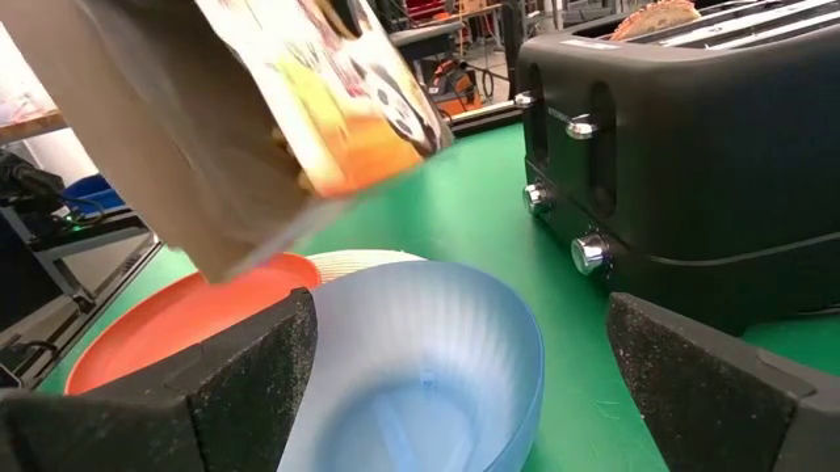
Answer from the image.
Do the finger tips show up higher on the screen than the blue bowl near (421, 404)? Yes.
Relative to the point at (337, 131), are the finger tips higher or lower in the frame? The finger tips are lower in the frame.
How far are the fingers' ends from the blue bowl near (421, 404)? The blue bowl near (421, 404) lies roughly 16.6 centimetres from the fingertips.
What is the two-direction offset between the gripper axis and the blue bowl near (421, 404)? To line the gripper up with the blue bowl near (421, 404) in its own frame, it should move 0.9 centimetres left and 12.7 centimetres down.
